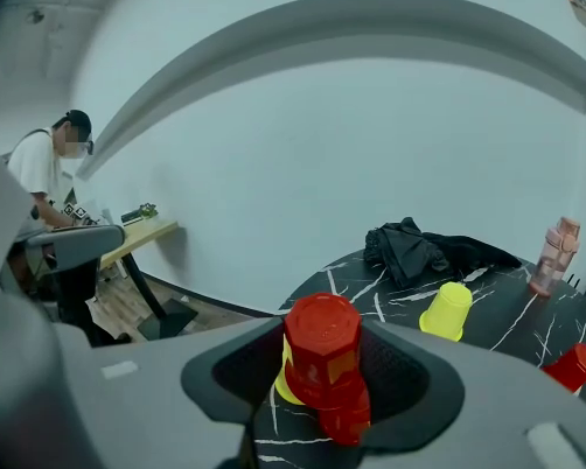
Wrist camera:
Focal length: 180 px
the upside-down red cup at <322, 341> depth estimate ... 10cm.
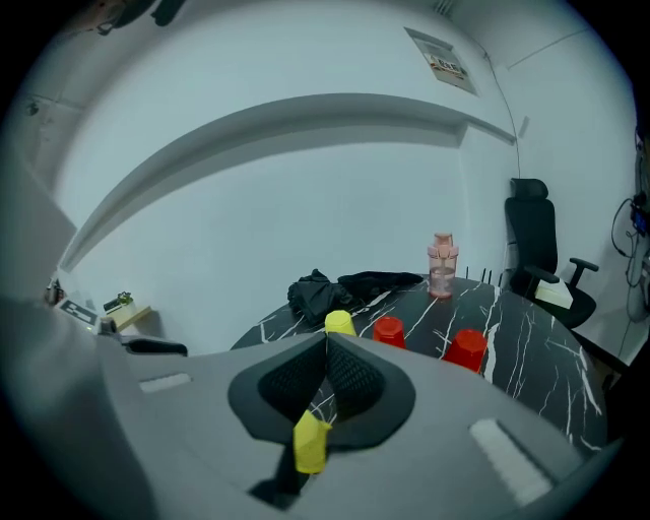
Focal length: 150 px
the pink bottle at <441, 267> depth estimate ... 35cm.
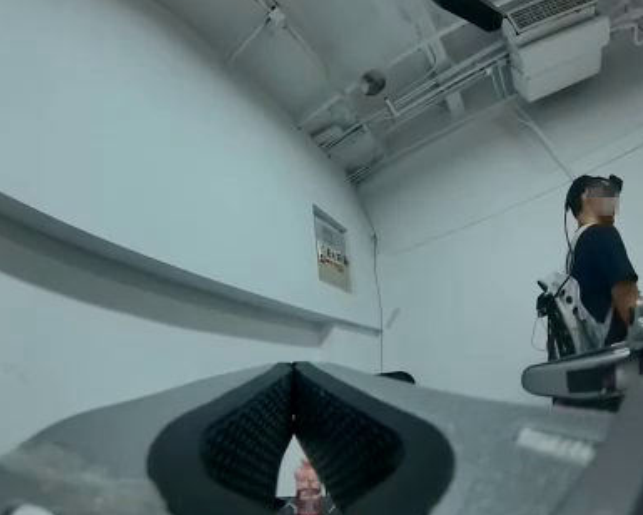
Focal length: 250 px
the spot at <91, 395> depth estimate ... 50cm.
